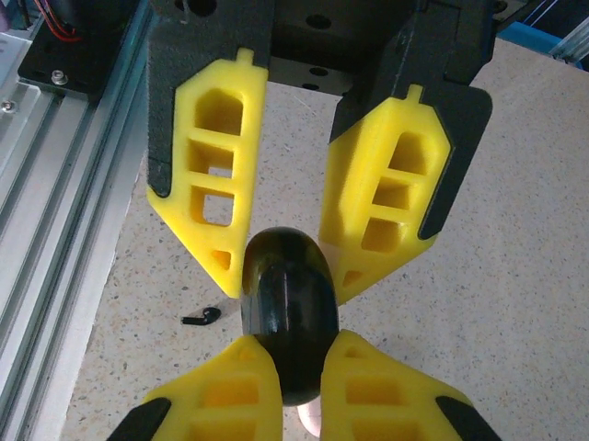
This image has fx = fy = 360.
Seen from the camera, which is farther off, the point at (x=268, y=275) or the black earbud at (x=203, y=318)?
the black earbud at (x=203, y=318)
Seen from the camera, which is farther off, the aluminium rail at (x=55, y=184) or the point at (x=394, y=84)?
the aluminium rail at (x=55, y=184)
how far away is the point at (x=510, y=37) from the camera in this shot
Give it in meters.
around 0.68 m
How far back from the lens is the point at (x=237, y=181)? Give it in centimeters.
around 9 cm
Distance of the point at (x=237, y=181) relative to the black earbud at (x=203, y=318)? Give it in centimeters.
around 24 cm
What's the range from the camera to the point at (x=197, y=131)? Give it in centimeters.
around 8 cm
